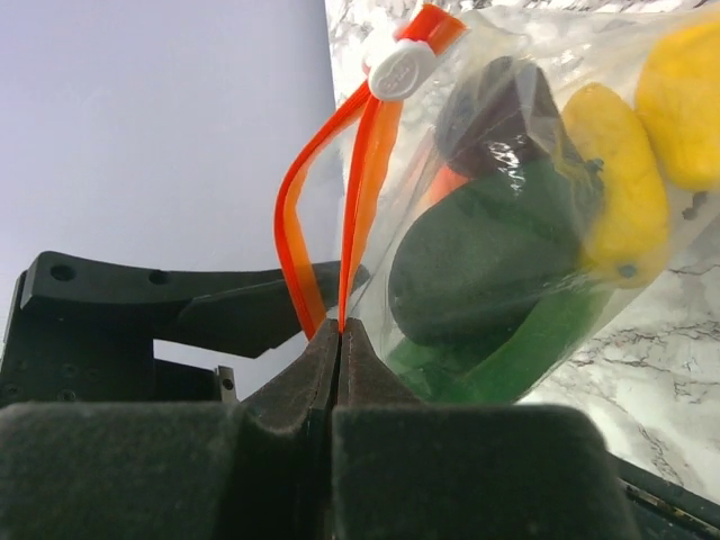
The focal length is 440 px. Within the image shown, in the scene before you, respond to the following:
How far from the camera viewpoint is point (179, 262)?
2.235ft

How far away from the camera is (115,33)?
2.059ft

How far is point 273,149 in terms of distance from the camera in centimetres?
72.8

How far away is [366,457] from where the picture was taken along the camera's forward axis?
3.2 cm

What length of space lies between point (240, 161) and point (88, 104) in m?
0.221

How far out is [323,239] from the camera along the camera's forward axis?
0.765m

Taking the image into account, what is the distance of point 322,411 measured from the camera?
0.076 m

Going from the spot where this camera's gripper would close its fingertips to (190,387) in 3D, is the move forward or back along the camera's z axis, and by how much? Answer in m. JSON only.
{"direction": "forward", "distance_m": 0.056}

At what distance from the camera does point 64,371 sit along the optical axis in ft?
0.495

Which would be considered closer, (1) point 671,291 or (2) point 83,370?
(2) point 83,370

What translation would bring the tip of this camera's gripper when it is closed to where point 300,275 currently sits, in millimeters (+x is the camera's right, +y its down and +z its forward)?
(-18, -19, 21)

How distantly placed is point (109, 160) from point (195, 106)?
0.490ft

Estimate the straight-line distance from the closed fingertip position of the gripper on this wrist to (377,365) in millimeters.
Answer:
48

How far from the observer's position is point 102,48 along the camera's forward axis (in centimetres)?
62.3

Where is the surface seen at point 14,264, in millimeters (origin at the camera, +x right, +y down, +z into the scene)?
(-478, -10, 597)

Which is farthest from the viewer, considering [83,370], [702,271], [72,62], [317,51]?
[317,51]

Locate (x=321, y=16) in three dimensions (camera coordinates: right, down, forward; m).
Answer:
(-0.071, -0.435, 0.744)

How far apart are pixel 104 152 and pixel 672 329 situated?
2.309 feet

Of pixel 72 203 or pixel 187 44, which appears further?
pixel 187 44

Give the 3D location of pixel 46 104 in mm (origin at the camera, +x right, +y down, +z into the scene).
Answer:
(-435, -232, 600)

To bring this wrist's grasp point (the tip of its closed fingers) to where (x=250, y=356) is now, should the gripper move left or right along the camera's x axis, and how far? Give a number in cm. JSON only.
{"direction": "left", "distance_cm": 4.7}

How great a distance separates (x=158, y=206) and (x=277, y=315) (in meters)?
0.561

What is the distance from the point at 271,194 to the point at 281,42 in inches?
9.83

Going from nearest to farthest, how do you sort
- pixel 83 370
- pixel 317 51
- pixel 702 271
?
pixel 83 370 < pixel 702 271 < pixel 317 51

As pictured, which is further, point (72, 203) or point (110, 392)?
point (72, 203)

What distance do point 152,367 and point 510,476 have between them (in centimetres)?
17.3

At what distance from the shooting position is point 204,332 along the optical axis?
0.185 metres
